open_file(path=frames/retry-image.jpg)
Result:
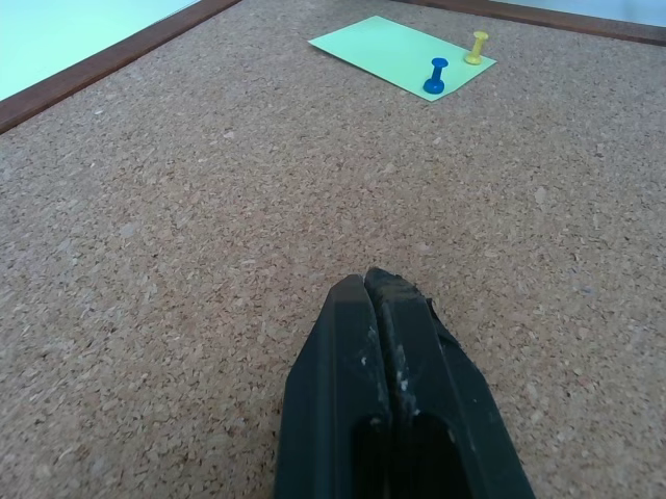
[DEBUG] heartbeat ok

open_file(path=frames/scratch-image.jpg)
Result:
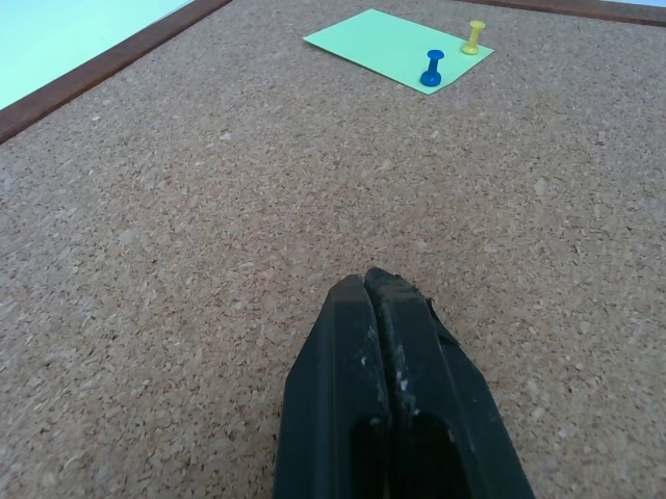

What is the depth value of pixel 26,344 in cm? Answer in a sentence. Seen from the camera, pixel 26,344 lies at a depth of 10.2 centimetres.
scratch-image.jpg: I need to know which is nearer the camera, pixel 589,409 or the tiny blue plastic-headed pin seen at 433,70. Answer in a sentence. Between pixel 589,409 and the tiny blue plastic-headed pin seen at 433,70, the lens is nearest to pixel 589,409.
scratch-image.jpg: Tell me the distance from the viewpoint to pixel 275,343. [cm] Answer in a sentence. Along the camera's viewing axis, pixel 275,343 is 10.0 centimetres out.
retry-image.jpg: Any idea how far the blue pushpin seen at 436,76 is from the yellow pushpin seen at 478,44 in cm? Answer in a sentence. The 3D distance between the blue pushpin seen at 436,76 and the yellow pushpin seen at 478,44 comes to 3.4 centimetres.
